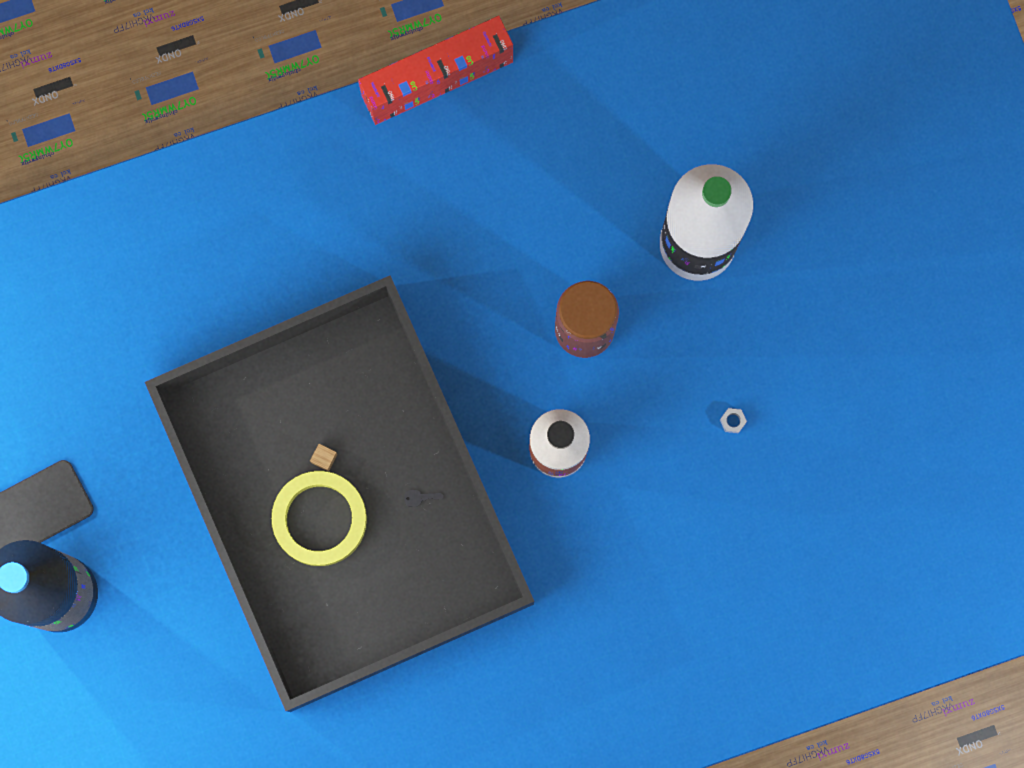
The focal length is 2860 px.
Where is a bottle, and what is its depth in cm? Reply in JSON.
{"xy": [45, 587], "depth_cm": 298.2}
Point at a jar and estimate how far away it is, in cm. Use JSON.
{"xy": [586, 319], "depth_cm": 313.2}
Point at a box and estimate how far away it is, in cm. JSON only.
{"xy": [436, 70], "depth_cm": 323.2}
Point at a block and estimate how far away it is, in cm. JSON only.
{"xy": [323, 457], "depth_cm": 323.8}
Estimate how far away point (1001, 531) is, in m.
3.253
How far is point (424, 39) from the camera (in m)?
4.194
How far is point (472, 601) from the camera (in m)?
3.240
